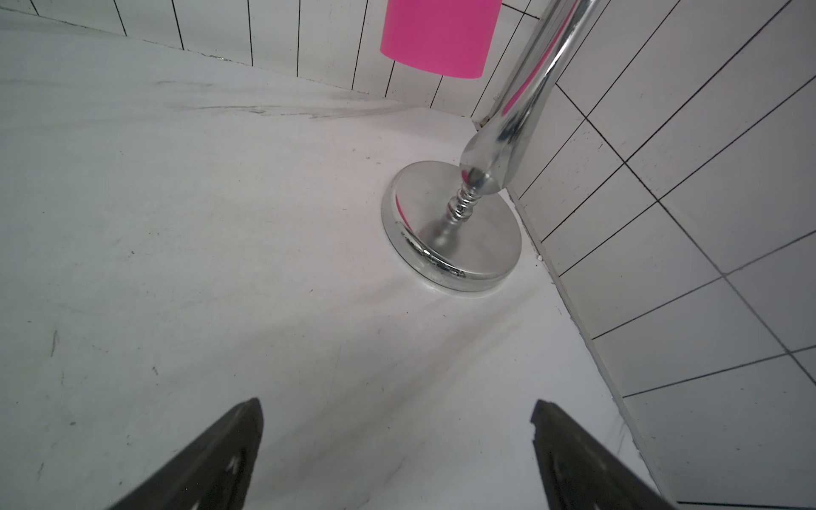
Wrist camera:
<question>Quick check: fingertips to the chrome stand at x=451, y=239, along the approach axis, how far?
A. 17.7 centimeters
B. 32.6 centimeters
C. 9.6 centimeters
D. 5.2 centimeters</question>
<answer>A</answer>
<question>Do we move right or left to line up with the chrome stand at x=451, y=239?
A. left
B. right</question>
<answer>B</answer>
